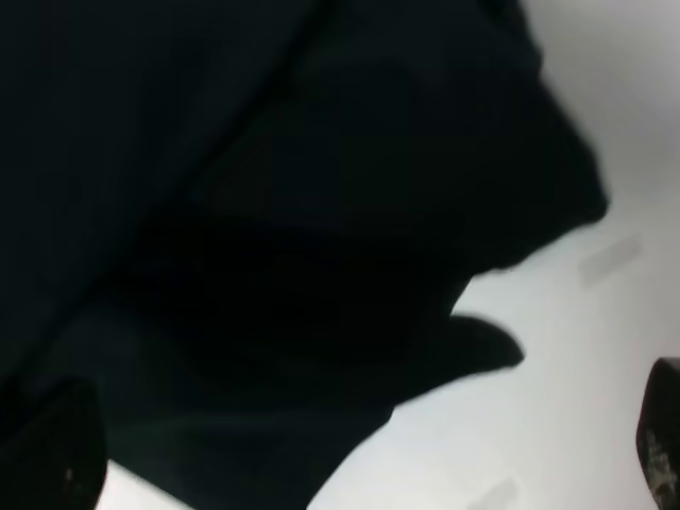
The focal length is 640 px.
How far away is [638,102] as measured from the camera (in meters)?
0.263

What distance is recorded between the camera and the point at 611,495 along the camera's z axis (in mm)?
293

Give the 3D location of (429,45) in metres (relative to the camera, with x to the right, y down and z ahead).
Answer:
(0.034, -0.078, 0.244)

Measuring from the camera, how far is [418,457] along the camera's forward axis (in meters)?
0.278

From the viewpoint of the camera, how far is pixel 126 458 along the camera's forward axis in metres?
0.255

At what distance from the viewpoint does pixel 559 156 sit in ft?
0.855

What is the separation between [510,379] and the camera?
277 mm

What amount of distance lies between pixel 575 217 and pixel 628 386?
8.1 cm

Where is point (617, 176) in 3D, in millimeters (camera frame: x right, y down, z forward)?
(114, -31, 267)

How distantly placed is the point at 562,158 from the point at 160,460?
20.0 centimetres

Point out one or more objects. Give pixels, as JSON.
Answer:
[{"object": "shirt", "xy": [267, 211]}]

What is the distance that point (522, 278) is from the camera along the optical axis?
10.59 inches

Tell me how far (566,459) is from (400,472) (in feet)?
0.247

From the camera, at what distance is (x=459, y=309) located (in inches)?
10.53

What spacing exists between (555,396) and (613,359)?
0.099 feet
